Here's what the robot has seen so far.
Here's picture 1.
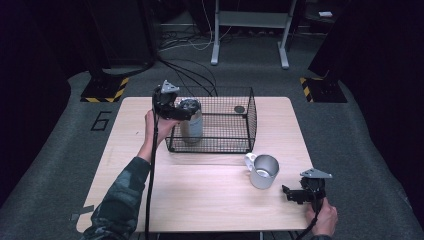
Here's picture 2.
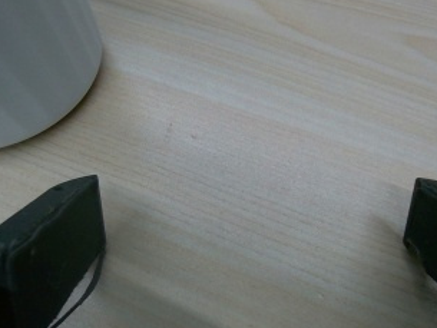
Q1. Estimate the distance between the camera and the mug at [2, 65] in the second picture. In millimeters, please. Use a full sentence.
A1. The distance between the camera and the mug at [2, 65] in the second picture comes out to 89 mm.

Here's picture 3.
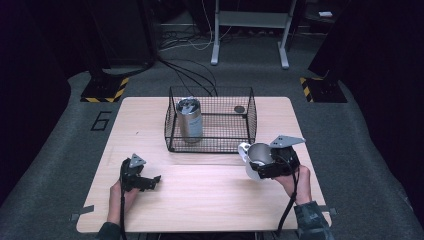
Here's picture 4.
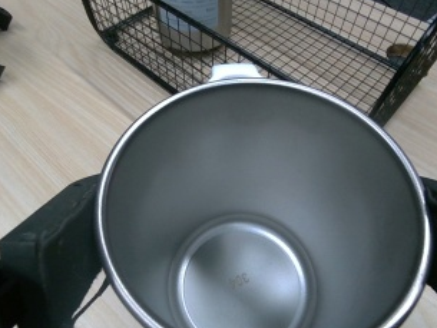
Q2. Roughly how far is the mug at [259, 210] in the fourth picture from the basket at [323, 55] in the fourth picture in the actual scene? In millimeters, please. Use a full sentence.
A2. The estimated distance from the basket at [323, 55] in the fourth picture to the mug at [259, 210] in the fourth picture is 303 mm.

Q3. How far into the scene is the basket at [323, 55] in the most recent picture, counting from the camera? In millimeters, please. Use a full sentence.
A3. The basket at [323, 55] in the most recent picture is at a depth of 368 mm.

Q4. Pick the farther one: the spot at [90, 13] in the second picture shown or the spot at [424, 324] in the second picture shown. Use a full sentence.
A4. Between the spot at [424, 324] in the second picture shown and the spot at [90, 13] in the second picture shown, the one that lies farther from the camera is the spot at [90, 13] in the second picture shown.

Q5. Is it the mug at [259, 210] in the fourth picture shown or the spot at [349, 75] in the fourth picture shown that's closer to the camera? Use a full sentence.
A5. Between the mug at [259, 210] in the fourth picture shown and the spot at [349, 75] in the fourth picture shown, the one closer to the camera is the mug at [259, 210] in the fourth picture shown.

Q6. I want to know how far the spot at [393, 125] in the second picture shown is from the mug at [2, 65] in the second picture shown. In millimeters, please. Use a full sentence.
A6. From the spot at [393, 125] in the second picture shown to the mug at [2, 65] in the second picture shown it is 132 mm.

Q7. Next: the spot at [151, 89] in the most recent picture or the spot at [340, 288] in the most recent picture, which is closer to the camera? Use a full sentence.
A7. For the spot at [151, 89] in the most recent picture versus the spot at [340, 288] in the most recent picture, closer to the camera is the spot at [340, 288] in the most recent picture.

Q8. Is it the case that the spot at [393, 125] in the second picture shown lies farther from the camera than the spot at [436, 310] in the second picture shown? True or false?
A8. True

